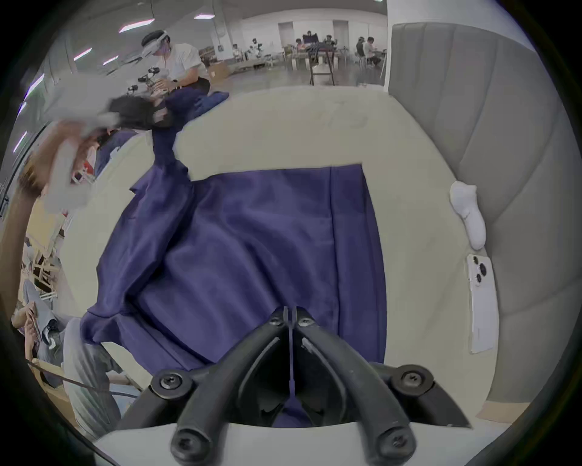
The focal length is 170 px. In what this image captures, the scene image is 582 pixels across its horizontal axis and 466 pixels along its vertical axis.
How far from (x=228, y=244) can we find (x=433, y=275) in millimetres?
293

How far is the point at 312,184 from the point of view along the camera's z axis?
26.9cm

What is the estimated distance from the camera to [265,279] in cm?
21.5

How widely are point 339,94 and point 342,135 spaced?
37.1 cm

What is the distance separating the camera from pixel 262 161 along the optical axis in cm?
32.8

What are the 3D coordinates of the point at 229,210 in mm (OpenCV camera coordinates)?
(-103, -39, 274)

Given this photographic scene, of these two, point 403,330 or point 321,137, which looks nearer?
point 403,330

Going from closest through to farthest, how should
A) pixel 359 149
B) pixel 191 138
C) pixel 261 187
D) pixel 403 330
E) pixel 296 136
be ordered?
pixel 403 330 → pixel 261 187 → pixel 359 149 → pixel 296 136 → pixel 191 138

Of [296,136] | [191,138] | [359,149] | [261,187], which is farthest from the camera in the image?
[191,138]

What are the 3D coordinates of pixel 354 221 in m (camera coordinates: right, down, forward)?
(0.088, -0.017, 0.231)

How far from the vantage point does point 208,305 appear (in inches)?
7.92

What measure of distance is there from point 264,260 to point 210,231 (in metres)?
0.102

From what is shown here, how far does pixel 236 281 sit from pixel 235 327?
0.195 ft

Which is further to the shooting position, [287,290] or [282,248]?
[282,248]

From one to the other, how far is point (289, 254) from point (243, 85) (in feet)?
15.190

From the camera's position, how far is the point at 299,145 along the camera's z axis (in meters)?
0.343

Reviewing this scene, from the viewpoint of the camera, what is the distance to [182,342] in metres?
0.177

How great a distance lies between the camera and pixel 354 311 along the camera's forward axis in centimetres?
17.7

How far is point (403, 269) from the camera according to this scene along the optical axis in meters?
0.190

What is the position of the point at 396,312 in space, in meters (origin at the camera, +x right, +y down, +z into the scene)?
(0.126, 0.094, 0.167)

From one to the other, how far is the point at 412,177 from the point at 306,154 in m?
0.215

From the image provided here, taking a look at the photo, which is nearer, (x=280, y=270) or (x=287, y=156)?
(x=280, y=270)

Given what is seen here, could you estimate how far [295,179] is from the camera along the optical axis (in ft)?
0.911
